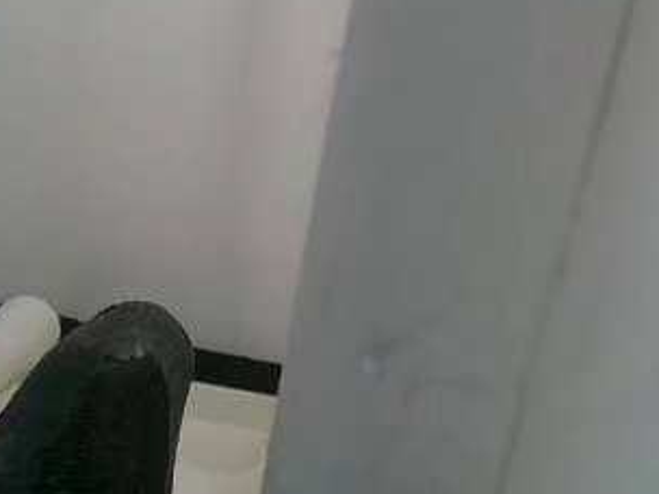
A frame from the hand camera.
Prompt: Please report the distance between the lens and the spot at <412, 74>.
(A) 1.6 cm
(B) 0.8 cm
(C) 3.1 cm
(D) 6.1 cm
Response: (D) 6.1 cm

Prompt: Please report the distance between the lens and the spot at <367, 300>.
(A) 6.1 cm
(B) 8.8 cm
Response: (A) 6.1 cm

Prompt: Please report the distance between the lens and the spot at <395, 193>.
(A) 3.1 cm
(B) 22.7 cm
(C) 6.0 cm
(D) 11.7 cm
Response: (C) 6.0 cm

Prompt: Please report the distance between the lens and the spot at <618, 287>.
(A) 5.8 cm
(B) 4.0 cm
(C) 8.4 cm
Response: (A) 5.8 cm

Prompt: Please report the distance between the lens and the spot at <378, 397>.
(A) 6.2 cm
(B) 13.2 cm
(C) 9.0 cm
Response: (A) 6.2 cm

Prompt: Please report the distance between the lens and the spot at <488, 18>.
(A) 19.1 cm
(B) 10.8 cm
(C) 6.1 cm
Response: (C) 6.1 cm

Prompt: How far off is the spot at <588, 53> from whoever took this picture?
(A) 3.8 cm
(B) 2.5 cm
(C) 6.0 cm
(D) 9.4 cm
Response: (C) 6.0 cm

